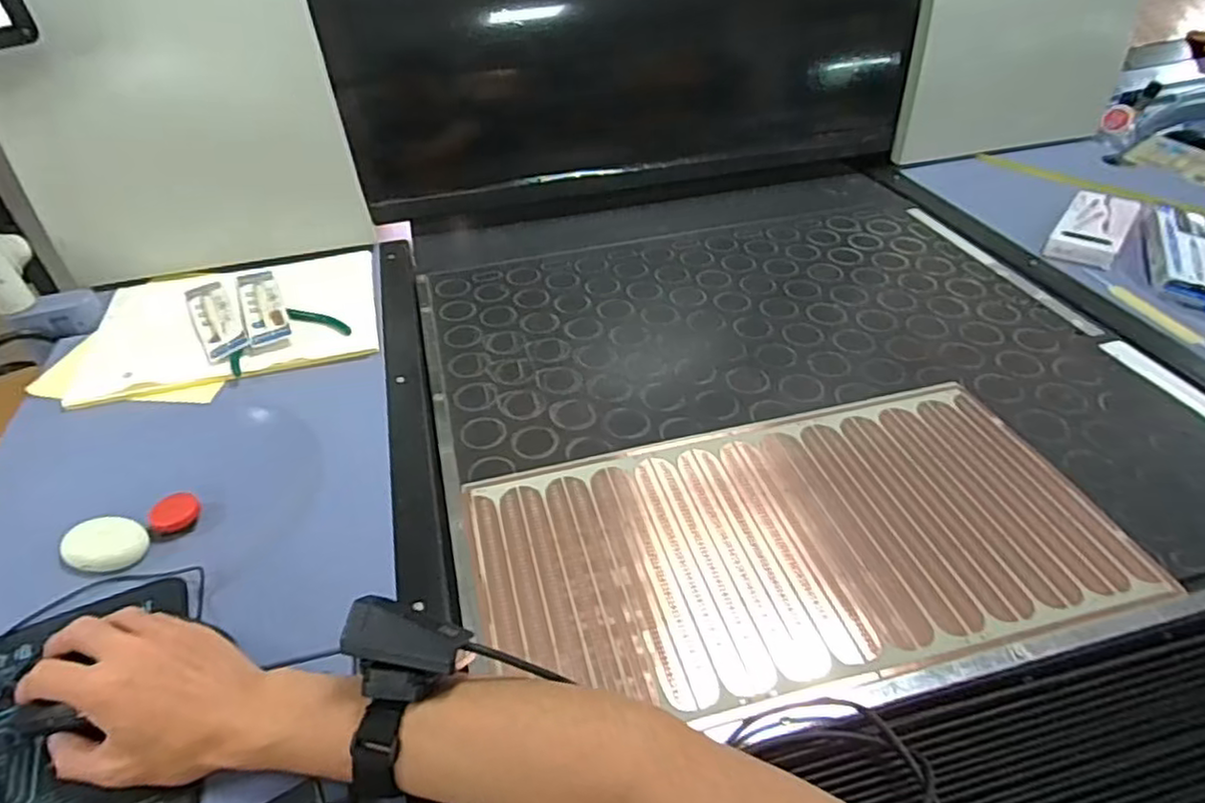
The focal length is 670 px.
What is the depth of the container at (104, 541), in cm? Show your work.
Edges: (58, 545), (150, 544)
Actual size ≈ 7.7 cm
Size in the image = √((150 − 58)² + (545 − 544)²) = 92 px
Depth = focal length × actual size / size in the image = 670 × 7.7 / 92 = 56.1 cm
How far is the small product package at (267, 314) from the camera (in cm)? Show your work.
Edges: (254, 273), (272, 347)
Actual size ≈ 9.0 cm
Size in the image = √((272 − 254)² + (347 − 273)²) = 76 px
Depth = focal length × actual size / size in the image = 670 × 9.0 / 76 = 79.3 cm
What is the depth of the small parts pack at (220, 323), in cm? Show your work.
Edges: (203, 284), (229, 358)
Actual size ≈ 9.0 cm
Size in the image = √((229 − 203)² + (358 − 284)²) = 78 px
Depth = focal length × actual size / size in the image = 670 × 9.0 / 78 = 77.3 cm
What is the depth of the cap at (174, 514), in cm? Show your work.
Edges: (147, 514), (200, 514)
Actual size ≈ 4.6 cm
Size in the image = 200 − 147 = 53 px
Depth = focal length × actual size / size in the image = 670 × 4.6 / 53 = 58.2 cm
